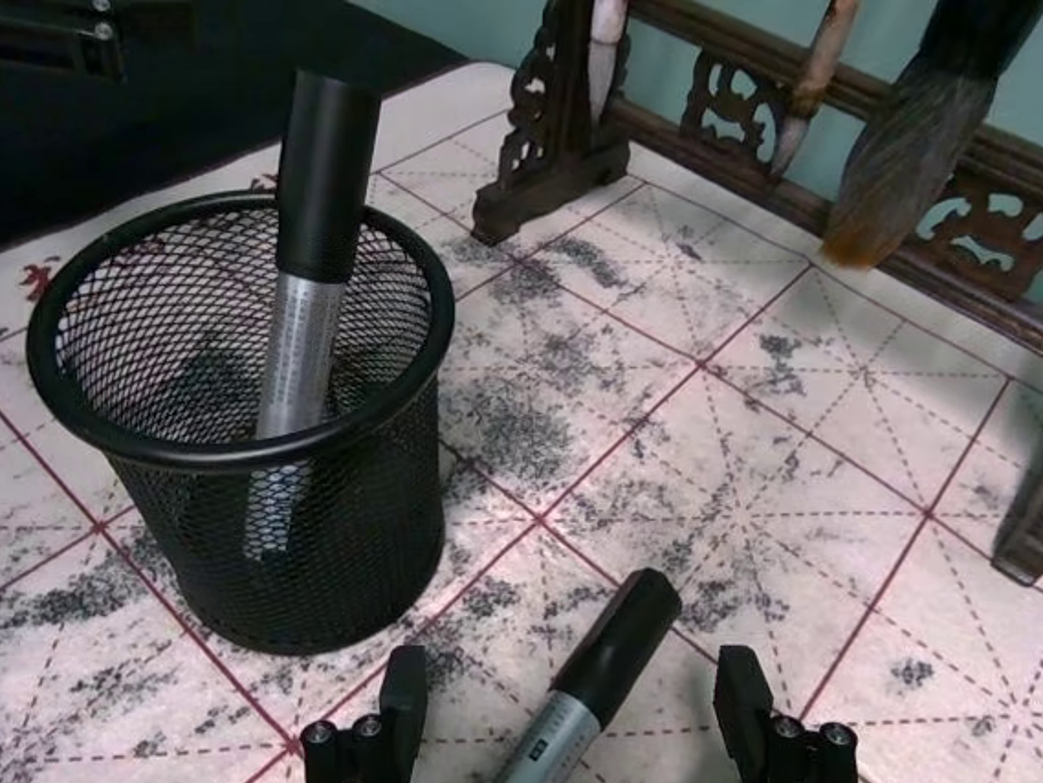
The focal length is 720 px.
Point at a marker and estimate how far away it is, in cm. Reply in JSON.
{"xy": [598, 677], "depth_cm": 19.4}
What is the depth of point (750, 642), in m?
0.221
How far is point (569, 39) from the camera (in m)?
0.290
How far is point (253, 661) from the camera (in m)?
0.203
